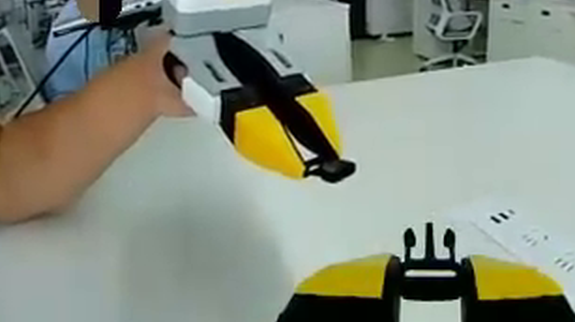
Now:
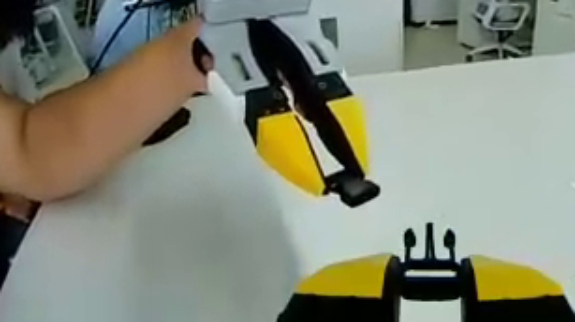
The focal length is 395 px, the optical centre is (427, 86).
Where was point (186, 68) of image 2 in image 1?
moved
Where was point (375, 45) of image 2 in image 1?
[325, 61]
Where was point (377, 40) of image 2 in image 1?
[326, 55]
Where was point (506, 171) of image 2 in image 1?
[390, 195]
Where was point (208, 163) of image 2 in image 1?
[111, 187]
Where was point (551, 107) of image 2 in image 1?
[462, 122]
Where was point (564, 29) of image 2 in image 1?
[517, 35]
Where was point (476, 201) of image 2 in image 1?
[347, 228]
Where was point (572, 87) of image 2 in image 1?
[492, 98]
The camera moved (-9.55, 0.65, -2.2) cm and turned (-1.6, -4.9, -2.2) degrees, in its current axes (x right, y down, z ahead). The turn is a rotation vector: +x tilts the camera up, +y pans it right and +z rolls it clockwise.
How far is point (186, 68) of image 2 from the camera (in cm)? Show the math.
Match in image 1: it moved, so can't triangulate
Depth ≈ 25.3 cm
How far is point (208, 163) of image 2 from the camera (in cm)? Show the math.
Match in image 1: (111, 187)
Lens distortion: too large to triangulate
Depth ≈ 40.4 cm
